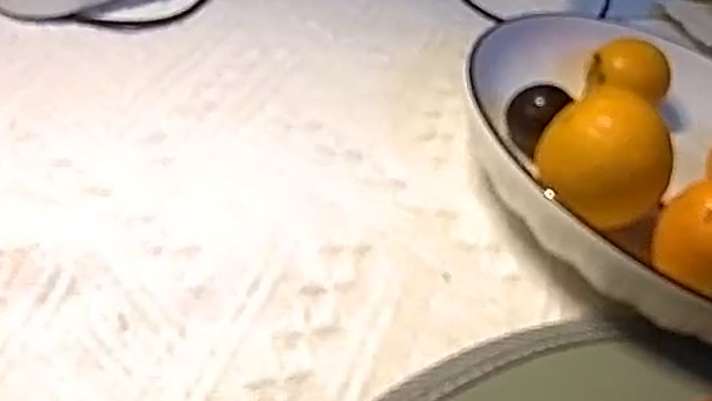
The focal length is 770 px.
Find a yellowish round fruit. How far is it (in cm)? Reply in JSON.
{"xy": [602, 156], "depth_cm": 20.9}
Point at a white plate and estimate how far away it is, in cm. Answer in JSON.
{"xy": [519, 54], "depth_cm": 27.7}
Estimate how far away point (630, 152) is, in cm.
20.9
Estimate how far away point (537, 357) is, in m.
0.198
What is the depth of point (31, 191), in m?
0.189
